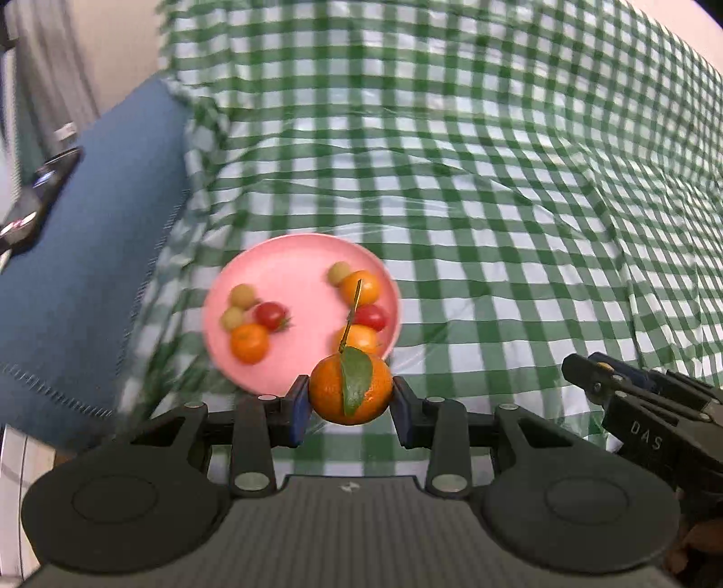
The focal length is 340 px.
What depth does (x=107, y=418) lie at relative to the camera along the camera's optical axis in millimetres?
225

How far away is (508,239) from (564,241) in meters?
0.100

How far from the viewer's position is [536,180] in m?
0.498

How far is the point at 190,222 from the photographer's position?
0.408m

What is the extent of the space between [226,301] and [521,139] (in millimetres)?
620

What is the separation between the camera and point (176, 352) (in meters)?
0.306

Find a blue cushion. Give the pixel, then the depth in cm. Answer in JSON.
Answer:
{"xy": [91, 235], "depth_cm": 24.3}

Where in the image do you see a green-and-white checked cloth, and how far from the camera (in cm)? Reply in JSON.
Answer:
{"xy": [475, 181], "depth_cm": 48.3}

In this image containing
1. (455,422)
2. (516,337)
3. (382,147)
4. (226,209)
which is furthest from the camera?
(382,147)

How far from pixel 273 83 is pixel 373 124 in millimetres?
201

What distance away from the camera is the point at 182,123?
38.4 cm

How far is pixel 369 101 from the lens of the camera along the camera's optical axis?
54.1cm

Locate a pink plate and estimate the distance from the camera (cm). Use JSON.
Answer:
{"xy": [289, 267], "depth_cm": 37.3}

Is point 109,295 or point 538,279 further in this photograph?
point 538,279

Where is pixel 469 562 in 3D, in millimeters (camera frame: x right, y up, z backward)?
(18, -40, -37)

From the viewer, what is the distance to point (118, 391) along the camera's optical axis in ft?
0.803

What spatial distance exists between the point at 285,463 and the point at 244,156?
0.471m

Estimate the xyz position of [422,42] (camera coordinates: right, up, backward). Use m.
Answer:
(0.127, 0.480, -0.474)

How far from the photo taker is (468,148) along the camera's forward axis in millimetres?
536

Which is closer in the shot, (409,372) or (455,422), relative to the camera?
(455,422)
